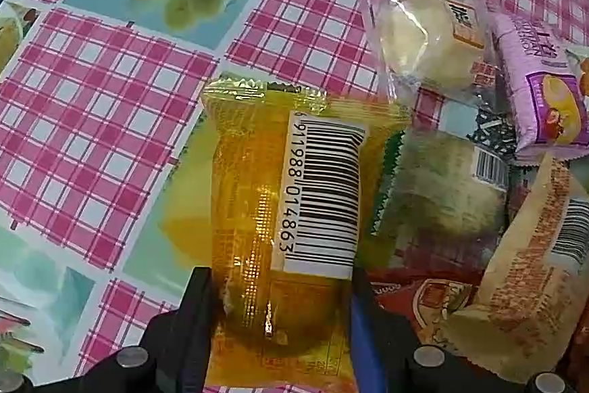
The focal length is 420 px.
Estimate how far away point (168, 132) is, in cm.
20.7
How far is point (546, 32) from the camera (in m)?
0.205
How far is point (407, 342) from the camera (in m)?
0.080
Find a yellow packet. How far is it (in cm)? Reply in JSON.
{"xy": [297, 158], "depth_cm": 11.3}
